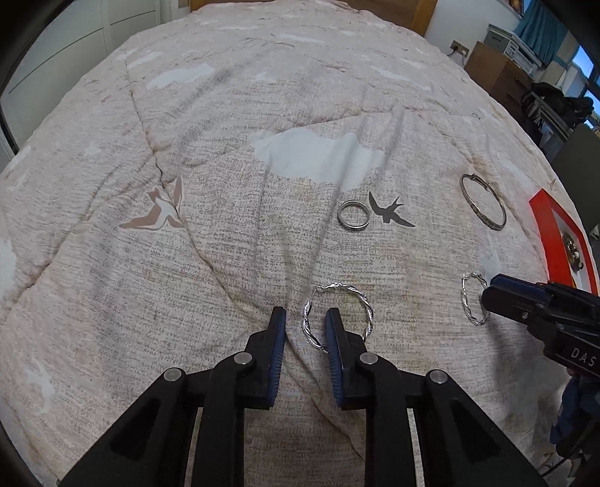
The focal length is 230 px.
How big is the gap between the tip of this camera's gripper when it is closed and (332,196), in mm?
74

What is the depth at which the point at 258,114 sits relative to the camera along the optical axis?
17.2 centimetres

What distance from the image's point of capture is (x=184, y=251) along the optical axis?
0.111m

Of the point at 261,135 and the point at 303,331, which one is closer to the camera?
the point at 303,331

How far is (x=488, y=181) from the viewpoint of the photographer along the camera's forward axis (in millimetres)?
197

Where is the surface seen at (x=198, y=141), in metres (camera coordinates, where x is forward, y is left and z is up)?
(0.150, 0.082, 0.088)

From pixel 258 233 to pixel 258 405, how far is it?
3.34 inches

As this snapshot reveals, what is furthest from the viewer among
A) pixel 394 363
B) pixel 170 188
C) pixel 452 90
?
pixel 452 90

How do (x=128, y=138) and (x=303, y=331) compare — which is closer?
(x=303, y=331)

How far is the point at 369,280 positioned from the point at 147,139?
0.207m

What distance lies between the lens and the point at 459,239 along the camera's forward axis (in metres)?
0.147

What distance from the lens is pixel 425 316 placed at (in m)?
0.118

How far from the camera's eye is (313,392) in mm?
96

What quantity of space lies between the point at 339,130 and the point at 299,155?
5.2cm

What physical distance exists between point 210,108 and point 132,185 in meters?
0.107

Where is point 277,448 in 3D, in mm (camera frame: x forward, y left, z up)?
(82, 13, -94)

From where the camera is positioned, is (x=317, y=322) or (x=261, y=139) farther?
(x=261, y=139)

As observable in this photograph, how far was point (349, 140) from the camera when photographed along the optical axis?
16.9cm

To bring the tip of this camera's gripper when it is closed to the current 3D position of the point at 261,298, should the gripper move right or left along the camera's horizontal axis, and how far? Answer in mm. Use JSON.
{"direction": "left", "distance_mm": 21}

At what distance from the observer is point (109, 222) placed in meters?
0.107

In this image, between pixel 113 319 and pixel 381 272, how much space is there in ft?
0.504

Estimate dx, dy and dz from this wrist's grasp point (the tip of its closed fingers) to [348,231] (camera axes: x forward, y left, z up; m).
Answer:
(0.002, -0.026, 0.048)

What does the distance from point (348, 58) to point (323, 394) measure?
0.494 meters

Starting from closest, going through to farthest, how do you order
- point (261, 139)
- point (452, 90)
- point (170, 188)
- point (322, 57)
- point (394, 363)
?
point (394, 363) < point (170, 188) < point (261, 139) < point (322, 57) < point (452, 90)

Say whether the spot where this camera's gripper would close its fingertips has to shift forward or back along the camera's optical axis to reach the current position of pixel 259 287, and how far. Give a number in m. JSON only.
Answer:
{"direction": "back", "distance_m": 0.019}

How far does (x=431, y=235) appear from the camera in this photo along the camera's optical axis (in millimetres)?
142

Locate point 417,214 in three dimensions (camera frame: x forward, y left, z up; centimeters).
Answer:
(14.8, -7.9, 2.9)
